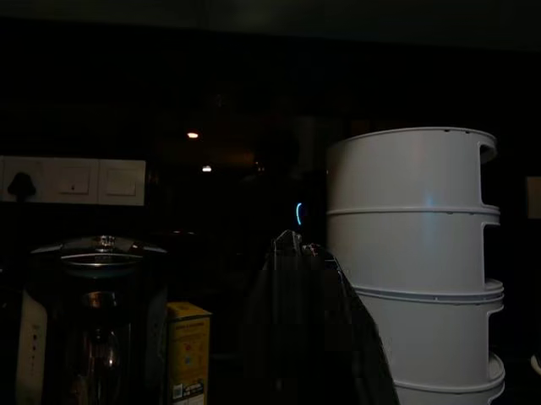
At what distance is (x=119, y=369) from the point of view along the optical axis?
364 mm

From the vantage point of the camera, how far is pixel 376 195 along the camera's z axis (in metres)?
0.42

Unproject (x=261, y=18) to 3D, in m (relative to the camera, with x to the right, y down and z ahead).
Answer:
(-0.020, -0.301, 0.573)

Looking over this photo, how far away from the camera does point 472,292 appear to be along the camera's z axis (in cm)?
39.6

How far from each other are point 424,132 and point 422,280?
174 millimetres

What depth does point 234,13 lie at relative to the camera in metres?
0.56

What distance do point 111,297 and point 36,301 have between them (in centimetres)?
9.5

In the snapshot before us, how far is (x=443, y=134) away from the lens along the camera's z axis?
0.40 m

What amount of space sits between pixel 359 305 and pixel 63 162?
0.64 metres

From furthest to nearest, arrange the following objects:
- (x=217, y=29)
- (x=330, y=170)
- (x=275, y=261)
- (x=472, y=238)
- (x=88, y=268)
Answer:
1. (x=217, y=29)
2. (x=330, y=170)
3. (x=472, y=238)
4. (x=88, y=268)
5. (x=275, y=261)

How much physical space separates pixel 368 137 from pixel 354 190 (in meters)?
0.07

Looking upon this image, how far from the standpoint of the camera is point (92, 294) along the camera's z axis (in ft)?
1.06

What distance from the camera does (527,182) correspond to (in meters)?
0.66

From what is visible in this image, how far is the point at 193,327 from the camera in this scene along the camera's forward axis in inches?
19.77

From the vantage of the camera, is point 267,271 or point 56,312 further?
point 56,312

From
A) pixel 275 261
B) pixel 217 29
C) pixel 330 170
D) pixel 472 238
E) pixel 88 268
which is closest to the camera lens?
pixel 275 261

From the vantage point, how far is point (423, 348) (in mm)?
393

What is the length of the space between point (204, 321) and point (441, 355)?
0.32 m

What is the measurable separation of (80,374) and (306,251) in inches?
14.56

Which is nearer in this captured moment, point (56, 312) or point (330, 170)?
point (56, 312)

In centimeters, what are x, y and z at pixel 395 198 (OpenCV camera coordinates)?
(14.6, 0.1, 41.1)

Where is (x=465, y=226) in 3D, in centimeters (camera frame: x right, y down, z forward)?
(22.3, 3.3, 39.6)
